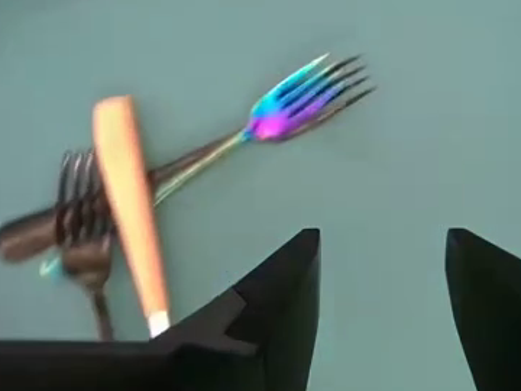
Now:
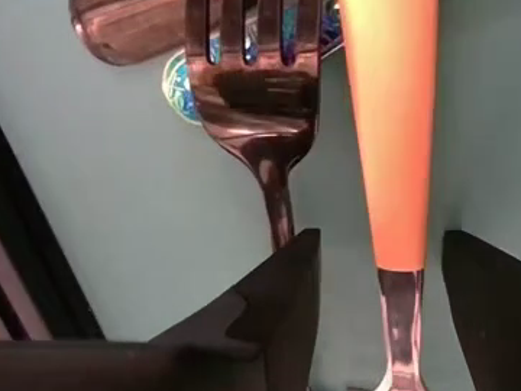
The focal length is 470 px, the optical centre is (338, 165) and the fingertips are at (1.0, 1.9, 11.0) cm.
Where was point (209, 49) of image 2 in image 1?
[64, 245]
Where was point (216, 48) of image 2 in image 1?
[67, 244]
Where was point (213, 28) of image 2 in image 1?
[66, 236]
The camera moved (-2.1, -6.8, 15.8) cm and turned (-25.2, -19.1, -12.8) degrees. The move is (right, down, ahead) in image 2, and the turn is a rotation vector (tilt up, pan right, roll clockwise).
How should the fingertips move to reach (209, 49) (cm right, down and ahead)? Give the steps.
In image 1: (64, 245)
Lens distortion: small
Without the rotation = (64, 245) rotated by (25.2, 19.1, 12.8) degrees = (252, -5)
Parallax in y = -5 - 49 = -54 px
Pixels from centre = -5 - 165 = -170 px
Depth = (focal length × move down - pixels from centre × move ahead) / parallax = (470 × (-6.8) - (-170) × 15.8) / (-54) = (-3196 - (-2686)) / (-54) = -510 / (-54) = 9.4 cm
Right of the camera = (x - centre x) × depth / focal length = (209 - 338) × 9.4 / 470 = -2.6 cm
Down from the camera = (y - centre y) × depth / focal length = (49 - 165) × 9.4 / 470 = -2.3 cm
Offset = (right, down, depth) - fingertips = (-2.6, -2.3, 9.4) - (1.0, 1.9, 11.0) = (-3.6, -4.2, -1.6) cm
If I closed now, would that point be between the fingertips? no
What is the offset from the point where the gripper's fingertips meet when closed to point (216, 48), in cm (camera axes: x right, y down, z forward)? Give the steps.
In image 1: (67, 244)
Lens distortion: small
Without the rotation = (67, 244) rotated by (25.2, 19.1, 12.8) degrees = (254, -5)
Parallax in y = -5 - 48 = -53 px
Pixels from centre = -5 - 165 = -170 px
Depth = (focal length × move down - pixels from centre × move ahead) / parallax = (470 × (-6.8) - (-170) × 15.8) / (-53) = (-3196 - (-2686)) / (-53) = -510 / (-53) = 9.6 cm
Right of the camera = (x - centre x) × depth / focal length = (216 - 338) × 9.6 / 470 = -2.5 cm
Down from the camera = (y - centre y) × depth / focal length = (48 - 165) × 9.6 / 470 = -2.4 cm
Offset = (right, down, depth) - fingertips = (-2.5, -2.4, 9.6) - (1.0, 1.9, 11.0) = (-3.5, -4.3, -1.4) cm
If I closed now, would that point be between the fingertips? no
